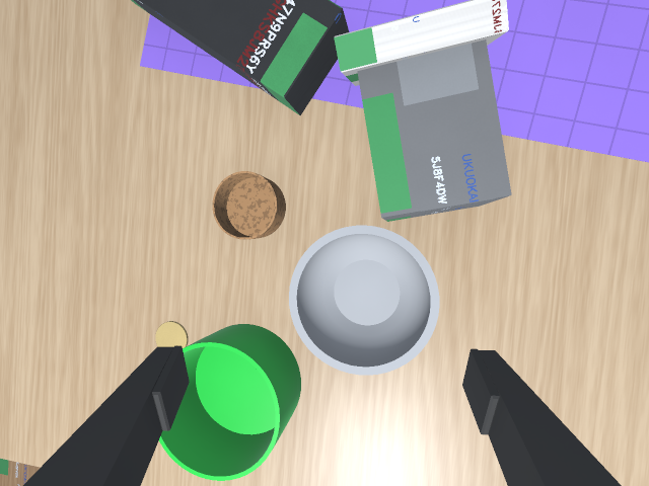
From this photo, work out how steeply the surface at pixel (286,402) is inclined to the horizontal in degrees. 89
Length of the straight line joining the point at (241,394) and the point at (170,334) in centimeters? 6.6
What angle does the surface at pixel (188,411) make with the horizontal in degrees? 89
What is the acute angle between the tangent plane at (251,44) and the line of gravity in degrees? 90
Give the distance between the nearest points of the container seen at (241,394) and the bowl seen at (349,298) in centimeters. 2.2
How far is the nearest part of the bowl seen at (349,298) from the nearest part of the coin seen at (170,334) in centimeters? 9.3
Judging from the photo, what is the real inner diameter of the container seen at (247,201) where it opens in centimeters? 4.0
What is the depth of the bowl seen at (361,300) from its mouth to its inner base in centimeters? 3.0
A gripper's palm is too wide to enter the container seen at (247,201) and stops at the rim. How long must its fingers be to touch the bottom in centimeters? 1.8
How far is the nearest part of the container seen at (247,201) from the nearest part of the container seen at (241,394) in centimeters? 5.8
